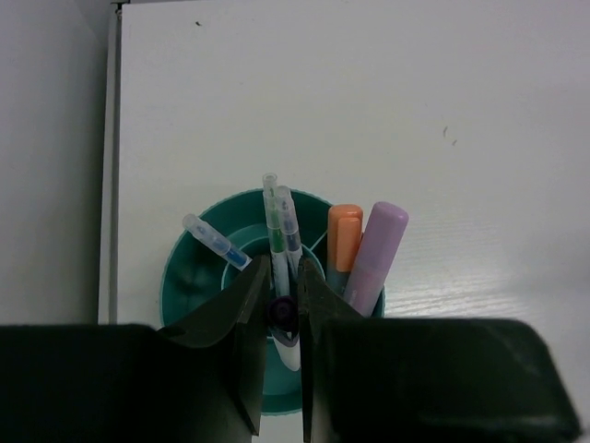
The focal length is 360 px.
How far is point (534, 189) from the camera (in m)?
0.378
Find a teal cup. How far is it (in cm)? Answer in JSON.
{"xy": [195, 272], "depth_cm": 26.8}
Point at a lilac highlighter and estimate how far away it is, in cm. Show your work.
Position in the image: (388, 219)
Endpoints: (358, 252), (391, 265)
Size in pixels = sqrt((391 - 358)^2 + (265 - 252)^2) = 35 px
Real size: about 2.2 cm
Depth = focal length * real size / size in pixels = 360 * 2.2 / 35 = 22.6 cm
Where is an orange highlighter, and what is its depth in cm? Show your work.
Position in the image: (345, 217)
Endpoints: (327, 248), (357, 250)
Size in pixels = sqrt((357 - 327)^2 + (250 - 248)^2) = 30 px
Real size: about 2.0 cm
Depth = focal length * real size / size in pixels = 360 * 2.0 / 30 = 24.0 cm
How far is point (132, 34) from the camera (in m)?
0.417
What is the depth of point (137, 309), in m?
0.318
